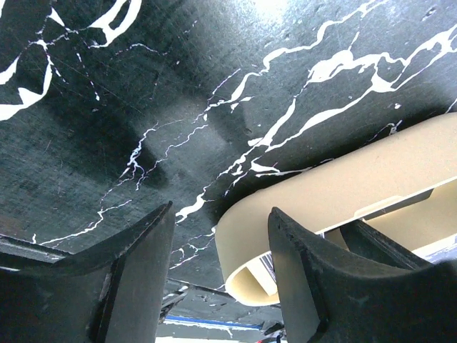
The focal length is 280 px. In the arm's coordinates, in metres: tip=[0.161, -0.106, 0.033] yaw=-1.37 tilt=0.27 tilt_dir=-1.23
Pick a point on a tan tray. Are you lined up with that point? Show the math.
Tan tray: pixel (411, 162)
Going straight down, the gripper lands at: (211, 182)
Error right in the image ≈ 0.101 m
Error up in the image ≈ 0.019 m
Image right, in the arm's axes = (cos(yaw), sin(yaw)) = (cos(-1.37), sin(-1.37)) = (0.199, -0.980)
Image up, in the arm's axes = (-sin(yaw), cos(yaw)) = (0.980, 0.199)
Move = error right × image right + error up × image up = 0.101 × (0.199, -0.980) + 0.019 × (0.980, 0.199) = (0.039, -0.095) m
New position = tip + move = (0.161, -0.106) + (0.039, -0.095) = (0.200, -0.201) m
Length of the move = √(0.039² + (-0.095)²) = 0.103 m
Lined up (within 0.02 m)? 0.103 ≥ 0.02, so no
